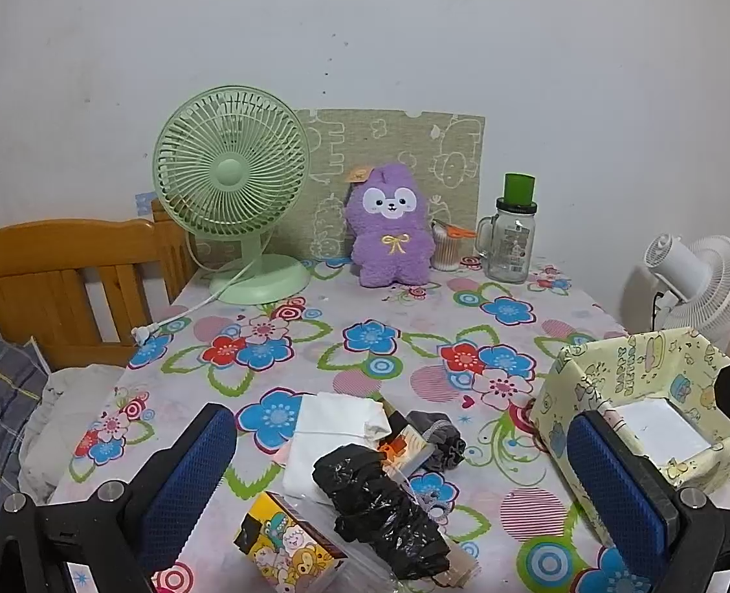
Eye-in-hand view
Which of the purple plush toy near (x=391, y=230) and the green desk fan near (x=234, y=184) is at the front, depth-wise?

The green desk fan is the nearer one.

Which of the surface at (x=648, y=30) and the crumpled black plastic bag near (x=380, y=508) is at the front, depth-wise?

The crumpled black plastic bag near (x=380, y=508) is the nearer one.

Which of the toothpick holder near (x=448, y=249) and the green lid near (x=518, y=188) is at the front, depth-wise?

The green lid is the nearer one.

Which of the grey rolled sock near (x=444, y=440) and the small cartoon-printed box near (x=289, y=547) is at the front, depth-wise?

The small cartoon-printed box is the nearer one.

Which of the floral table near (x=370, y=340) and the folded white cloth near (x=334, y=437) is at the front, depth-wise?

The folded white cloth is the nearer one.

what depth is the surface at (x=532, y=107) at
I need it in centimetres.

Around 66.5 centimetres.

